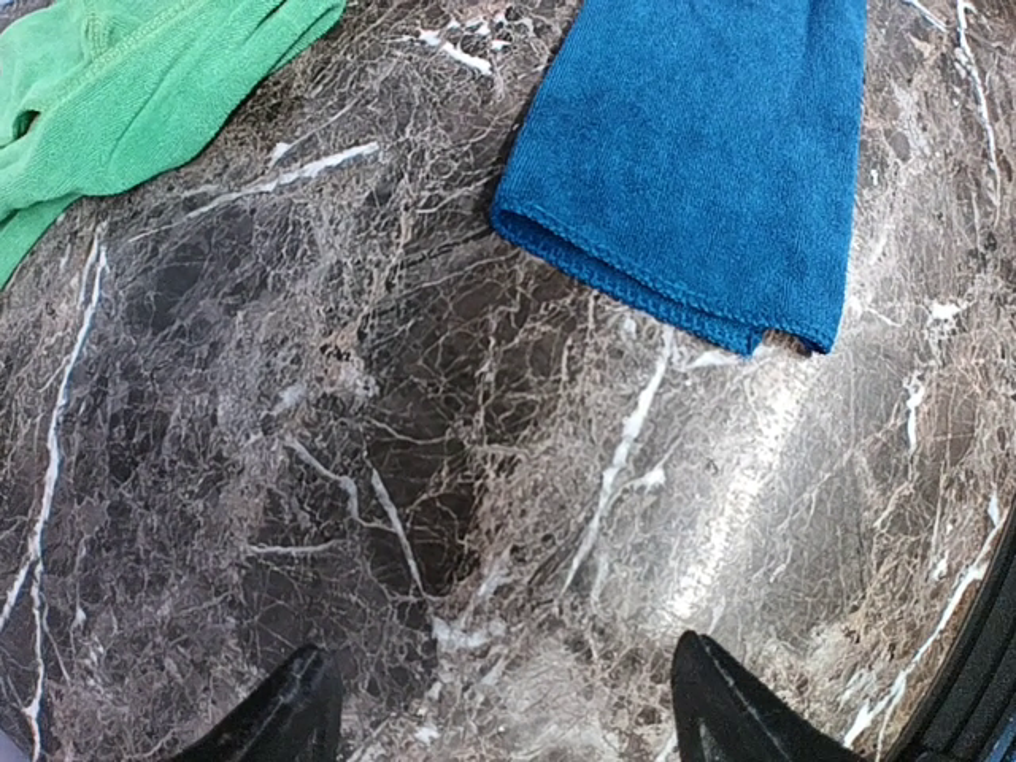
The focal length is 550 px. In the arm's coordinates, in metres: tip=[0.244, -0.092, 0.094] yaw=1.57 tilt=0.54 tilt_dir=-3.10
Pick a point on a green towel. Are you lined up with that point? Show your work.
Green towel: at (118, 88)
Where the gripper would land: (511, 574)
Offset right in the picture ≈ -0.149 m
Offset up in the picture ≈ 0.178 m
Picture right, in the arm's axes = (cos(yaw), sin(yaw)) = (cos(1.57), sin(1.57)) = (0.001, 1.000)
Picture up, in the arm's axes = (-sin(yaw), cos(yaw)) = (-1.000, 0.001)
Move = offset right × picture right + offset up × picture up = -0.149 × (0.001, 1.000) + 0.178 × (-1.000, 0.001) = (-0.178, -0.149) m
Target = tip + move = (0.244, -0.092) + (-0.178, -0.149) = (0.066, -0.241) m
Distance to move = √((-0.178)² + (-0.149)²) = 0.232 m
Lined up (within 0.02 m)? 0.232 ≥ 0.02, so no
